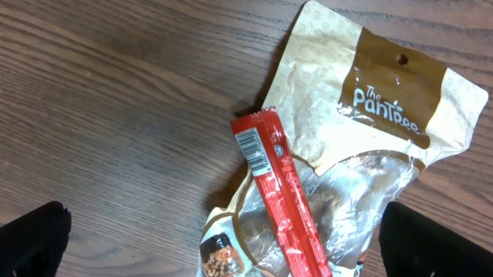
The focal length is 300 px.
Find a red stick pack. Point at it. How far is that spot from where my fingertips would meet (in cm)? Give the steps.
Where the fingertips would meet: at (216, 219), depth ≈ 9.5 cm
Red stick pack: at (257, 128), depth ≈ 20.2 cm
Ahead = object depth - fingertip depth = 20.2 - 9.5 = 10.7 cm
Right of the fingertips ≈ 2.7 cm
Down from the fingertips ≈ -2.4 cm
Total distance = √(ahead² + right² + down²) = √(10.7² + 2.7² + (-2.4)²) = 11.3 cm
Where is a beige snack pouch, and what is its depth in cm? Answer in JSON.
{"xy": [378, 109], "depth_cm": 19.2}
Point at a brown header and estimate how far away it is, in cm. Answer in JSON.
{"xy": [392, 83], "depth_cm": 19.4}
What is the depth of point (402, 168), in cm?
20.0
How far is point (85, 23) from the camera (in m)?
0.200
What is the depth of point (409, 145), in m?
0.197
